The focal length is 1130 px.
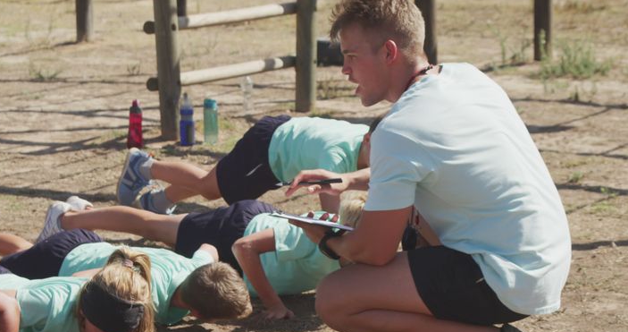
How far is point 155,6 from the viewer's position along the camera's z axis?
25.2ft

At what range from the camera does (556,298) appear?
3.41 m

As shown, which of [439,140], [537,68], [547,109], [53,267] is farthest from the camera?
[537,68]

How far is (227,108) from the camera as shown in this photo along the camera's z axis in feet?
28.9

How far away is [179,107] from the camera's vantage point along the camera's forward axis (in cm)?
769

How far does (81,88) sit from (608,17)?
7405 mm

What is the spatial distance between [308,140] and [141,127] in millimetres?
2494

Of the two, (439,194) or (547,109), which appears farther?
(547,109)

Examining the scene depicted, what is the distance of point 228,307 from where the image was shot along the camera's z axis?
156 inches

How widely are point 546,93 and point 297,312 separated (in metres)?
5.43

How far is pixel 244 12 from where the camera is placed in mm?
8143

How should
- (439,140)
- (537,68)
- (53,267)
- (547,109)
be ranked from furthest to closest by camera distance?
(537,68), (547,109), (53,267), (439,140)

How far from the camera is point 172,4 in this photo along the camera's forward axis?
7.65 meters

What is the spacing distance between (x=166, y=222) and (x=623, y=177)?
9.73 ft

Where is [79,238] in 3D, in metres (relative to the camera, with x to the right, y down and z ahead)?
(-0.95, 0.29, 4.57)

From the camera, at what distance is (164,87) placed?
25.3ft

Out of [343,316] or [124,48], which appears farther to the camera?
[124,48]

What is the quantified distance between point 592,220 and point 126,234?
7.71 feet

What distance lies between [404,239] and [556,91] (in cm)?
599

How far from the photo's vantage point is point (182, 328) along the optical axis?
14.0 feet

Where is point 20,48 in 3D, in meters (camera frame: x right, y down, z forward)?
(-3.13, -1.25, 12.01)

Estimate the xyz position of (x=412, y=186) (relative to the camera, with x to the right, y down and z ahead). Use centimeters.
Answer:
(28, 6, 323)

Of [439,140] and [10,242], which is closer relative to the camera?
[439,140]
